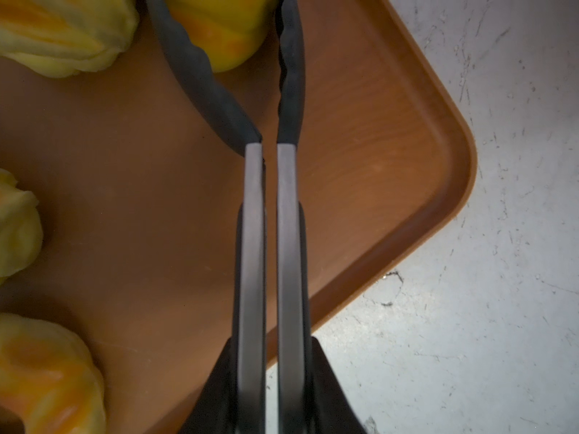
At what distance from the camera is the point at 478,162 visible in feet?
0.499

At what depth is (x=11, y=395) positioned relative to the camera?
4.20 inches

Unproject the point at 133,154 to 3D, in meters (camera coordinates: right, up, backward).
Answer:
(-0.085, 0.032, -0.128)

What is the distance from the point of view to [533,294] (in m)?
0.161

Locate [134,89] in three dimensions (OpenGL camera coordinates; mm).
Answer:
(-84, 65, -125)

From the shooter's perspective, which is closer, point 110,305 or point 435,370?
point 110,305

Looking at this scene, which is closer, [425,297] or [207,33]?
[207,33]

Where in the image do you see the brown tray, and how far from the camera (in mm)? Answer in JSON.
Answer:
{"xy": [383, 169], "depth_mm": 143}

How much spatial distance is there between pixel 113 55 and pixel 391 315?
0.198 meters

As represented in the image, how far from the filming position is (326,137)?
13.8 centimetres

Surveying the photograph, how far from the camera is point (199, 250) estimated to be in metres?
0.135

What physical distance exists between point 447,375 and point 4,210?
0.251 m

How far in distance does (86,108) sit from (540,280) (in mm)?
280

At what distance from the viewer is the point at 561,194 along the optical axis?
15.9 centimetres

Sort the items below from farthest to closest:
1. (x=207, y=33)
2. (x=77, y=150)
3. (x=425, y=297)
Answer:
(x=425, y=297)
(x=77, y=150)
(x=207, y=33)

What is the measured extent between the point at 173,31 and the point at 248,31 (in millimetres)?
34

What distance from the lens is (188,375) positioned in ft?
0.456

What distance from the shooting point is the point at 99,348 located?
132mm
